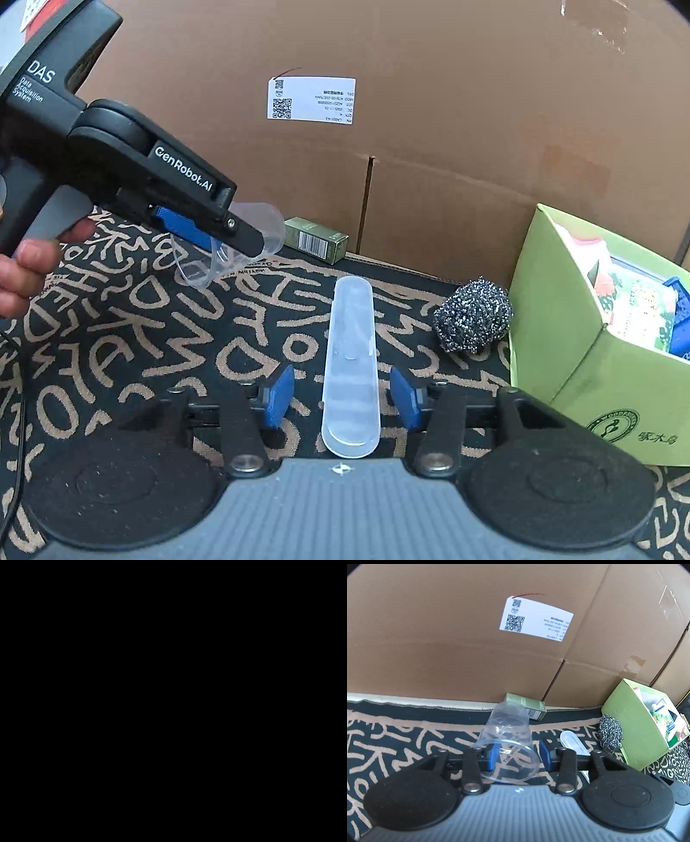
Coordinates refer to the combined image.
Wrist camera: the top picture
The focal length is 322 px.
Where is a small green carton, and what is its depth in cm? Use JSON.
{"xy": [317, 239], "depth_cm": 29.1}
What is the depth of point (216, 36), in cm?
21.1
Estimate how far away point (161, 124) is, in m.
0.27
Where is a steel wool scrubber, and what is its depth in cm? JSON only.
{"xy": [472, 317], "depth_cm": 21.3}
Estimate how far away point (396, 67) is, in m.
0.21
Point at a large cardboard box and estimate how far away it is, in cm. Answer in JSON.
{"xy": [431, 129], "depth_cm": 24.0}
